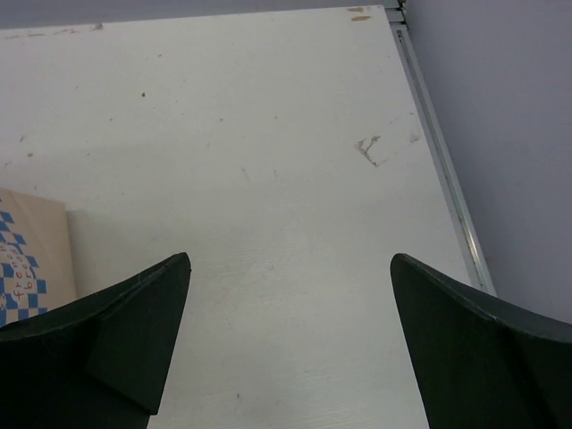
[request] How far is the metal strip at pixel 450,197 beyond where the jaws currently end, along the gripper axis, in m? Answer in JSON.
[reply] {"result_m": 0.256}
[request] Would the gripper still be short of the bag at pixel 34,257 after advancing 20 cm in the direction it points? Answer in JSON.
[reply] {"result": false}
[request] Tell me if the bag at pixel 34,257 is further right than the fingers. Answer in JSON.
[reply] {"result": false}
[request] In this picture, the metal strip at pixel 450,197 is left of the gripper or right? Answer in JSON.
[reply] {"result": "right"}
